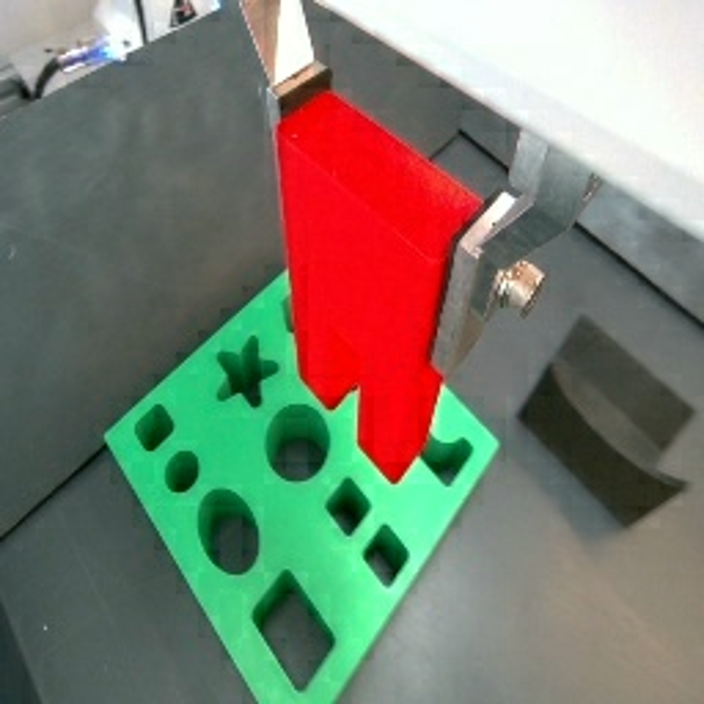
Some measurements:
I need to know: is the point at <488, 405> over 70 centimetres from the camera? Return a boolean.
false

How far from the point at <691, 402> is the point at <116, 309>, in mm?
576 millimetres

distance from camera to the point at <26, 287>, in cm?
33.7 centimetres

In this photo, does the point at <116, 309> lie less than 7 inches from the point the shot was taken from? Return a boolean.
false

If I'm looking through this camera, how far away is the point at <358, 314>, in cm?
15.0 centimetres

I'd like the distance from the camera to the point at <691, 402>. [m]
0.447 metres

